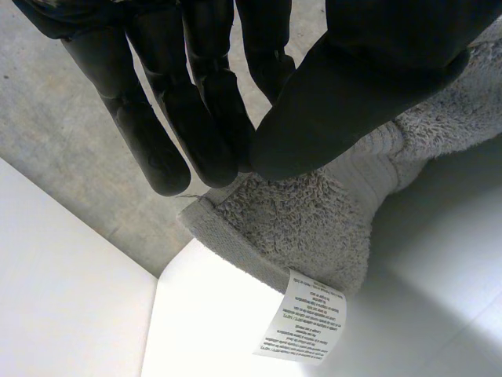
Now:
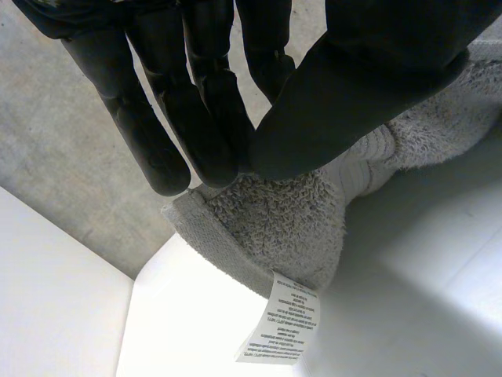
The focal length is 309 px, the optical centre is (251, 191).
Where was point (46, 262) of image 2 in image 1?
[75, 258]
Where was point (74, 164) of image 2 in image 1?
[103, 163]
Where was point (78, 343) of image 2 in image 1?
[105, 338]
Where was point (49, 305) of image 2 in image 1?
[78, 299]
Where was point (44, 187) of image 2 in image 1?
[74, 185]
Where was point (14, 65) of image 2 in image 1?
[49, 67]
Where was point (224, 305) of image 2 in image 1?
[253, 305]
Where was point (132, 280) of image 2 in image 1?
[156, 278]
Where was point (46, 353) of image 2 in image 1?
[76, 346]
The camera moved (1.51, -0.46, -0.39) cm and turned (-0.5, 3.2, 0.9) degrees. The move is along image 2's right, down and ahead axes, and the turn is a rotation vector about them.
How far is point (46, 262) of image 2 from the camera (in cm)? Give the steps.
In image 1: (75, 258)
Lens distortion: small
Without the rotation = (75, 258) rotated by (0.5, -3.2, -0.9) degrees = (53, 260)
Disparity in x = 53 - 46 = 7 px, too small to triangulate
Depth ≈ 51.4 cm
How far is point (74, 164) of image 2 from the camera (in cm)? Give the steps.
In image 1: (103, 163)
Lens distortion: small
Without the rotation = (103, 163) rotated by (0.5, -3.2, -0.9) degrees = (81, 162)
Disparity in x = 81 - 74 = 7 px, too small to triangulate
Depth ≈ 60.8 cm
